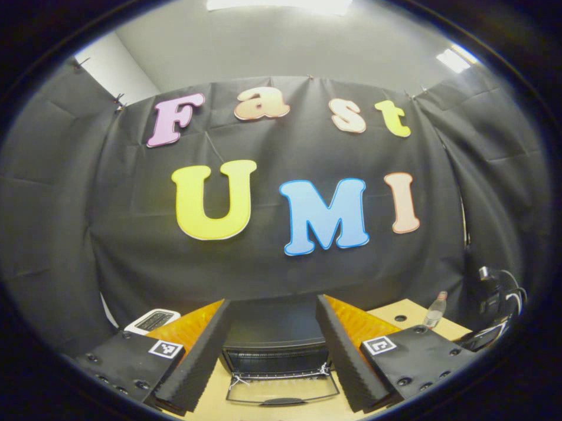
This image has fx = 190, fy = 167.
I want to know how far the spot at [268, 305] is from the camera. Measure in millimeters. 656
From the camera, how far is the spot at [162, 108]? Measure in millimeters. 739
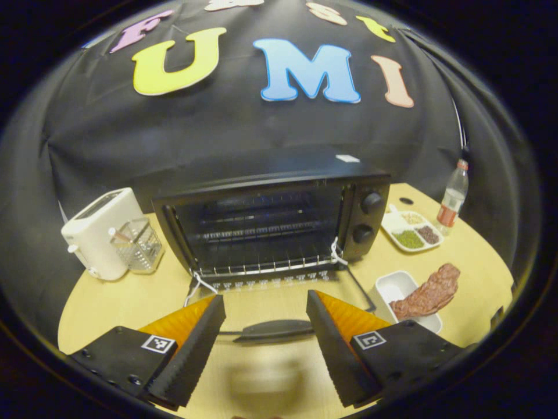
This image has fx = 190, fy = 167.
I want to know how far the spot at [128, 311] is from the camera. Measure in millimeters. 217
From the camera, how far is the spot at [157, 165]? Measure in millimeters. 489
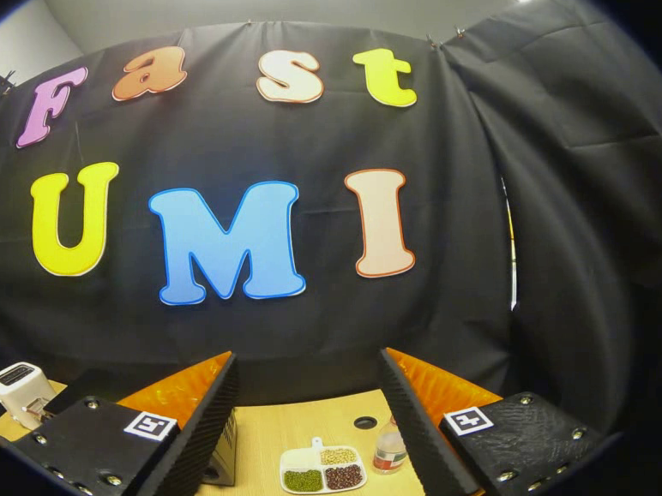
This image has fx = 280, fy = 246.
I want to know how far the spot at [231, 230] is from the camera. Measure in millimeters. 564
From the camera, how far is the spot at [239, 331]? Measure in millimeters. 563
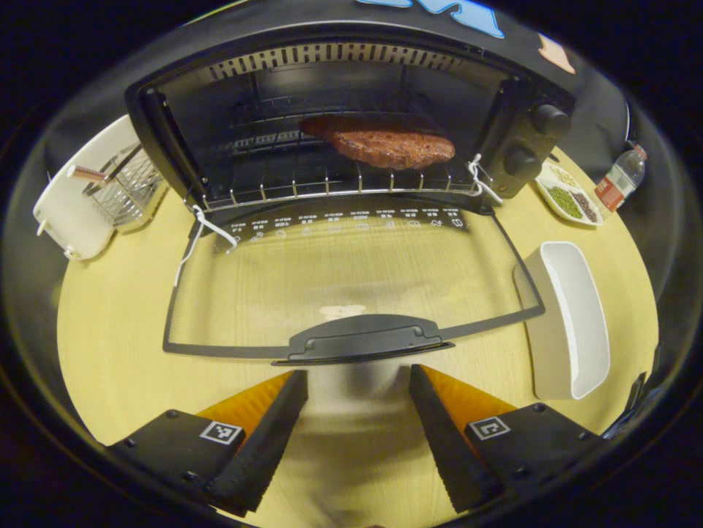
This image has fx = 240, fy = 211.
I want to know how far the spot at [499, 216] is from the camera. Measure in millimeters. 221
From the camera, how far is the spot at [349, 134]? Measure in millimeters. 145
